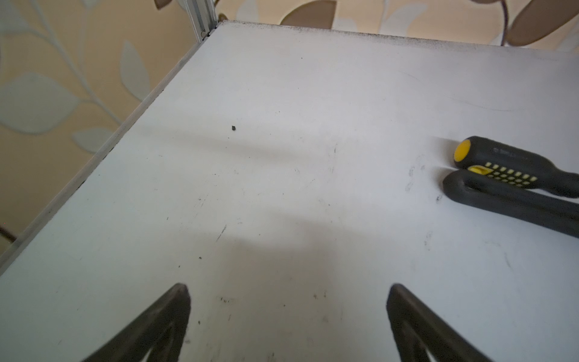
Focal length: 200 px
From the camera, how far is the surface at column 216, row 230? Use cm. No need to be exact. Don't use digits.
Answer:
Sixteen centimetres.
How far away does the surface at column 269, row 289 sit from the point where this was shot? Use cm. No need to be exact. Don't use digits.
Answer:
Fourteen centimetres.
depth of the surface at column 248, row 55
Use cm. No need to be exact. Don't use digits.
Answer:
Thirty centimetres.
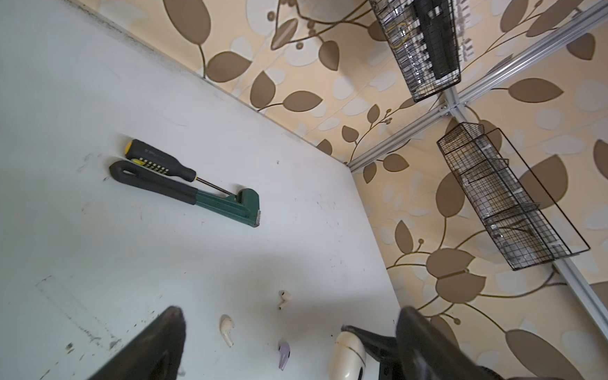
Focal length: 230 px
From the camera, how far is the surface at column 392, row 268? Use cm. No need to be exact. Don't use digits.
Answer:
Eighty-five centimetres.
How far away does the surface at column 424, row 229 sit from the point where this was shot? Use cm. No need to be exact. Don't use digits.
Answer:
Eighty-one centimetres.
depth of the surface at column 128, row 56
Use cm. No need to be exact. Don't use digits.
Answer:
Thirty-six centimetres.
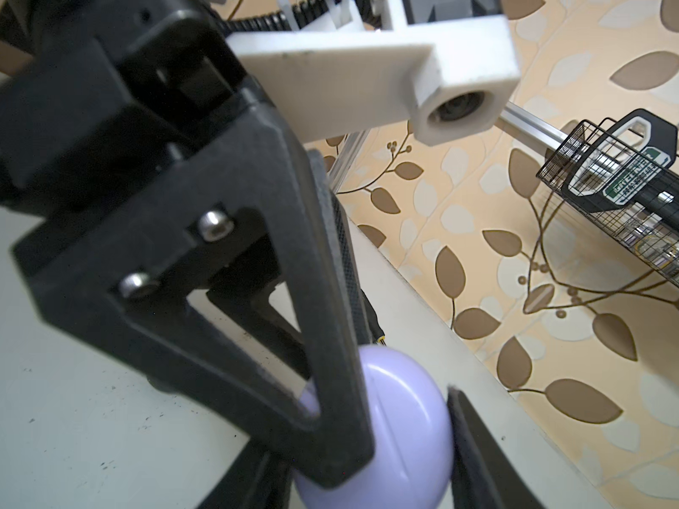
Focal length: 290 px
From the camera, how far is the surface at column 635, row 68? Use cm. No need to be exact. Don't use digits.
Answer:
Forty-four centimetres.
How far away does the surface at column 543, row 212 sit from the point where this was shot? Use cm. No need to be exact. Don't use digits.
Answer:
Fifty-three centimetres.
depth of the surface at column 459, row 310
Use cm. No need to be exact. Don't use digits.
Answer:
Sixty-four centimetres.
